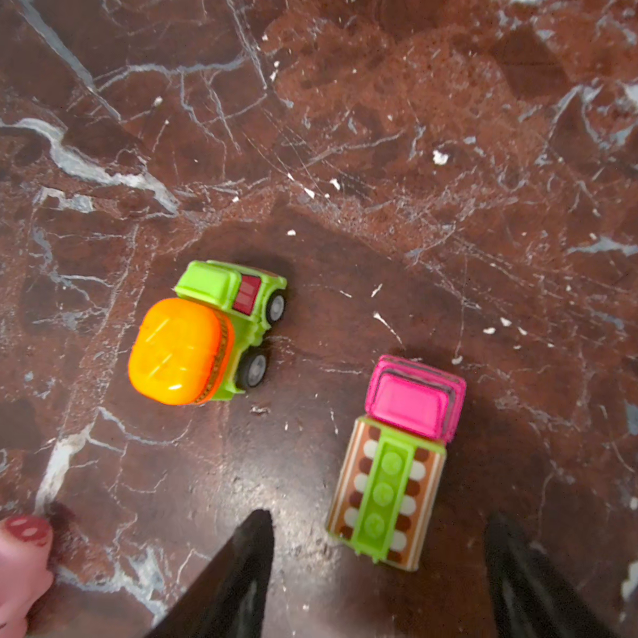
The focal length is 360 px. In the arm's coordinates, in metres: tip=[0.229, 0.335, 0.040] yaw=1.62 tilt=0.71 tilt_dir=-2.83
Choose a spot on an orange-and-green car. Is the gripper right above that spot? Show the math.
Orange-and-green car: at (198, 360)
Spot straight below the gripper: (369, 527)
Error right in the image: about -0.051 m
Error up in the image: about 0.042 m
Image right, in the arm's axes = (cos(yaw), sin(yaw)) = (cos(1.62), sin(1.62)) = (-0.049, 0.999)
Image up, in the arm's axes = (-sin(yaw), cos(yaw)) = (-0.999, -0.049)
Move = error right * image right + error up * image up = -0.051 * (-0.049, 0.999) + 0.042 * (-0.999, -0.049) = (-0.039, -0.053) m
Goal = tip + move = (0.229, 0.335) + (-0.039, -0.053) = (0.190, 0.282) m
Length of the move = sqrt((-0.039)^2 + (-0.053)^2) = 0.066 m
Lined up (within 0.02 m)? 0.066 >= 0.02, so no
